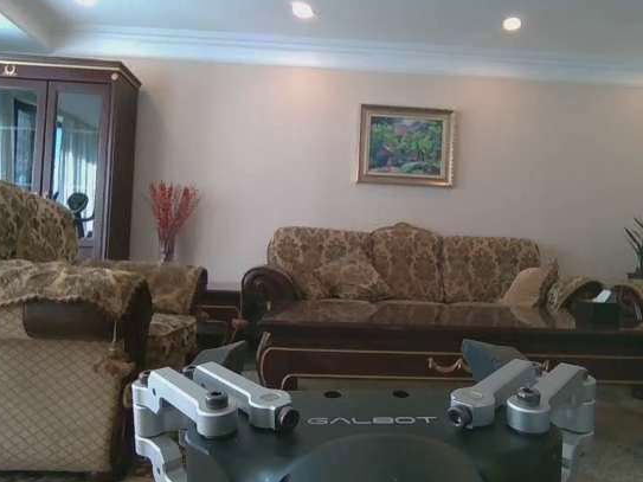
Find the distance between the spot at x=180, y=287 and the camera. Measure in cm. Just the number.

221.2

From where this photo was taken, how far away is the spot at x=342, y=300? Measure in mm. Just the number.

2935

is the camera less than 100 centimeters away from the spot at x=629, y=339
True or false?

False.

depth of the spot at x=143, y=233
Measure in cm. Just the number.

366.7

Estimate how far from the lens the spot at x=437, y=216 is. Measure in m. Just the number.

3.745

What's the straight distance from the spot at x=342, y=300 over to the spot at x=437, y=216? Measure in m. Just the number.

1.276

